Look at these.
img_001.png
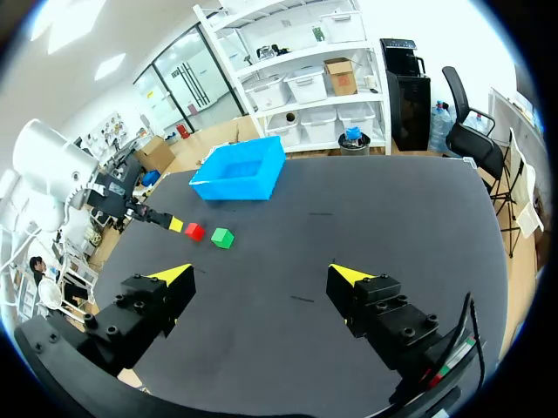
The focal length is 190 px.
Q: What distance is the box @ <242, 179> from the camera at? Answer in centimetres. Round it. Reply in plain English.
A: The picture puts the box @ <242, 179> at a depth of 39 centimeters.
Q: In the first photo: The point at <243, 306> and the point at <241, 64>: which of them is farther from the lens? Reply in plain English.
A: Of the point at <243, 306> and the point at <241, 64>, the one with the larger depth is the point at <241, 64>.
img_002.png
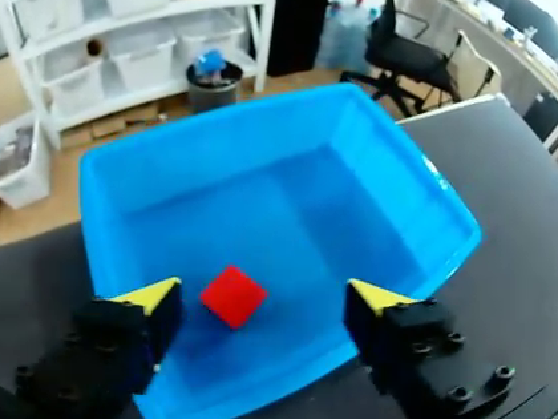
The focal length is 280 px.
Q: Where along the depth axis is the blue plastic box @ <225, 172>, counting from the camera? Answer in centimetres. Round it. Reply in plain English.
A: From the viewpoint of this photo, the blue plastic box @ <225, 172> is 22 centimeters away.
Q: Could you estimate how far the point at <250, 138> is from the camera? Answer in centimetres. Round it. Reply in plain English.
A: The distance between the lens and the point at <250, 138> is 21 centimeters.
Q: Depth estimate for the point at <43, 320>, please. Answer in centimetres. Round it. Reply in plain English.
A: The camera depth at the point at <43, 320> is 15 centimeters.
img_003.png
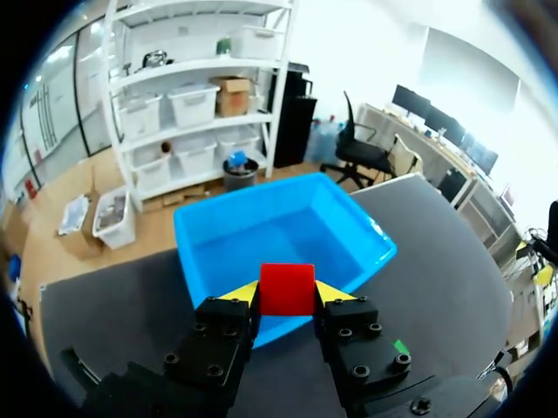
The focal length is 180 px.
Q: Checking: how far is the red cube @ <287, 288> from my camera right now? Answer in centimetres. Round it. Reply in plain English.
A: Looking through the camera, the red cube @ <287, 288> is about 11 centimeters away.
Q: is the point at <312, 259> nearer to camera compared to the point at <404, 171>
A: Yes
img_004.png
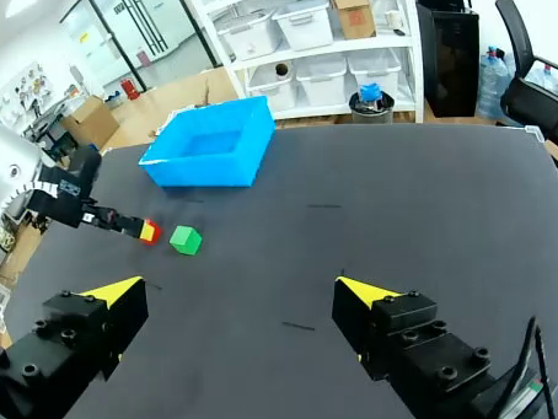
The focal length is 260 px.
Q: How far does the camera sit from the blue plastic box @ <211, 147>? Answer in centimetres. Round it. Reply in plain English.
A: The estimated depth of the blue plastic box @ <211, 147> from the camera is 52 centimeters.
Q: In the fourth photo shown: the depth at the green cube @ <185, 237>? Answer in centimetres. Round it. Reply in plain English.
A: From where the picture was taken, the green cube @ <185, 237> is about 35 centimeters away.
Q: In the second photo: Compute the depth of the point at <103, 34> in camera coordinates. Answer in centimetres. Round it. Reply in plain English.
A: The distance from the camera to the point at <103, 34> is 85 centimeters.
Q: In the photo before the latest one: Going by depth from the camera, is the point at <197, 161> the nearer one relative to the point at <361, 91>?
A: Yes
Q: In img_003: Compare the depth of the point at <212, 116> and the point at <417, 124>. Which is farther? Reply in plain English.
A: Of the point at <212, 116> and the point at <417, 124>, the one farther from the camera is the point at <417, 124>.
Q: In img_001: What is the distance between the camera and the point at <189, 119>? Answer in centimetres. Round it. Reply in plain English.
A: The camera sees the point at <189, 119> at a depth of 387 centimeters.
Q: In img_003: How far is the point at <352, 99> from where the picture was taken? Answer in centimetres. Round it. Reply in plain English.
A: Judging by eye, the point at <352, 99> is 194 centimeters from the camera.
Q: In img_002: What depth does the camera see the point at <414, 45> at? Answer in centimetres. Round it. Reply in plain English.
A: From where the picture was taken, the point at <414, 45> is about 107 centimeters away.
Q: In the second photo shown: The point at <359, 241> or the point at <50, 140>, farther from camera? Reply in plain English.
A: Between the point at <359, 241> and the point at <50, 140>, the greater distance from the camera belongs to the point at <50, 140>.
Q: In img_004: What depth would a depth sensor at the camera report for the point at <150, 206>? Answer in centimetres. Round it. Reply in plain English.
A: The point at <150, 206> appears at a camera distance of 46 centimeters.
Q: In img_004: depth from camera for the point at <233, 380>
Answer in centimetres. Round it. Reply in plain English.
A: The estimated depth of the point at <233, 380> from the camera is 23 centimeters.
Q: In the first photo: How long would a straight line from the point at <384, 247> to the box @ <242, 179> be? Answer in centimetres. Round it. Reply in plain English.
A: From the point at <384, 247> to the box @ <242, 179> it is 30 centimeters.
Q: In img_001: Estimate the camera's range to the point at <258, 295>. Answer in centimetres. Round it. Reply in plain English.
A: Judging by eye, the point at <258, 295> is 27 centimeters from the camera.
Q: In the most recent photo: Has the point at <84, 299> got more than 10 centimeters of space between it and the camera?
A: No
